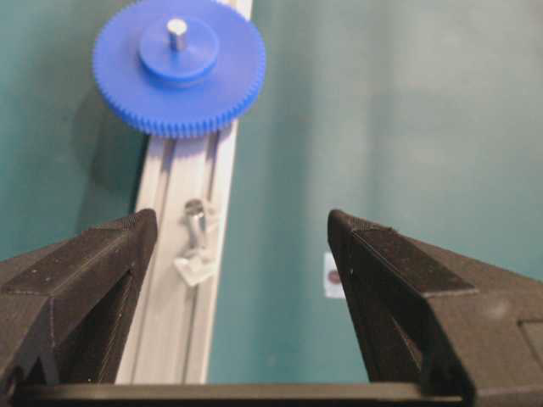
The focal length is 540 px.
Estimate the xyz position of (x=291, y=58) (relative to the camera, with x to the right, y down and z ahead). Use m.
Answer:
(0.027, -0.127, 0.483)

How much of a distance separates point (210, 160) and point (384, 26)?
22.7 cm

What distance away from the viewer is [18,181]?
1.313 feet

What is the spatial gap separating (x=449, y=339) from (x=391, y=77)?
16.56 inches

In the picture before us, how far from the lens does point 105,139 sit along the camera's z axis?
16.79 inches

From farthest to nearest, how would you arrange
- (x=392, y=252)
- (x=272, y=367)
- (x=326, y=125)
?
(x=326, y=125), (x=272, y=367), (x=392, y=252)

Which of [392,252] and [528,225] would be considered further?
[528,225]

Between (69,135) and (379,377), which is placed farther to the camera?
(69,135)

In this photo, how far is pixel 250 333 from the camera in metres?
0.363

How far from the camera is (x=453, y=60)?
0.494 meters

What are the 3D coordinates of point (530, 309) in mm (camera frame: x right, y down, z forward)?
(46, 19, 92)

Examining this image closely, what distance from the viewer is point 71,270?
10.8 cm

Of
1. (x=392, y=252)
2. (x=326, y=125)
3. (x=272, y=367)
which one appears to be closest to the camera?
(x=392, y=252)

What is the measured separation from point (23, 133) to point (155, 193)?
130 millimetres

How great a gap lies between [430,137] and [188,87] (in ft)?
0.673

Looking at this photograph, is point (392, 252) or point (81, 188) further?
point (81, 188)

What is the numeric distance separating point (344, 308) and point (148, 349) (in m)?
0.135

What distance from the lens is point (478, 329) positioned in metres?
0.090

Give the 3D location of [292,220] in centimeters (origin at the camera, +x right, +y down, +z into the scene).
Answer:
(2.3, 1.6, 40.2)

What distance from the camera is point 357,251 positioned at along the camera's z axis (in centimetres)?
13.6

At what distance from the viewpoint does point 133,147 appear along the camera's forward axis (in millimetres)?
425

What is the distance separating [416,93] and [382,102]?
0.033m

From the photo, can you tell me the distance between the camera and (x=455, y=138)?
0.451 meters
